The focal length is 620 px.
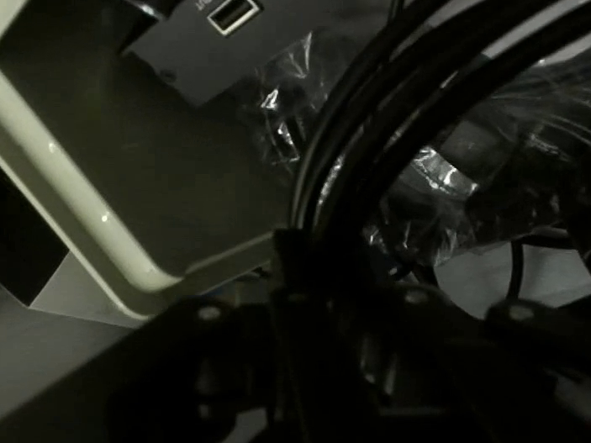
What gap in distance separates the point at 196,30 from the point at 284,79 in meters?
0.07

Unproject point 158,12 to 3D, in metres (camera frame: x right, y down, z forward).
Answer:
(-0.036, -0.056, 0.162)

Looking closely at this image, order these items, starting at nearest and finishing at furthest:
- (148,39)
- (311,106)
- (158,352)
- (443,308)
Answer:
1. (158,352)
2. (443,308)
3. (148,39)
4. (311,106)

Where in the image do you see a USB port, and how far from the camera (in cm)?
(234,11), 16.9 cm

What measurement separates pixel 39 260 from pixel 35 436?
0.817 ft

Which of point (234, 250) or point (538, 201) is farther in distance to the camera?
point (538, 201)

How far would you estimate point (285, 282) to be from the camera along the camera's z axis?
13.6cm

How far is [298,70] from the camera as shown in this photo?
0.24 m

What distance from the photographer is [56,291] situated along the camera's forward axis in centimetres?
31.5

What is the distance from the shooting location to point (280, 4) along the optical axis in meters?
0.17

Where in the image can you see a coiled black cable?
(360, 176)

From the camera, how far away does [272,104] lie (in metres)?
0.24

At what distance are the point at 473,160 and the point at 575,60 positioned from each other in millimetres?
53

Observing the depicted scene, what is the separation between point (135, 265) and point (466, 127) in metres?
0.16

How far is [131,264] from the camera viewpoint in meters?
0.20

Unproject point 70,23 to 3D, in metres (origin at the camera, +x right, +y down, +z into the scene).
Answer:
(-0.076, -0.067, 0.201)

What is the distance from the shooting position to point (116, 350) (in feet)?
0.34

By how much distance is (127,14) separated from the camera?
0.664ft

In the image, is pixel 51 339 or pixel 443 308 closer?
pixel 443 308
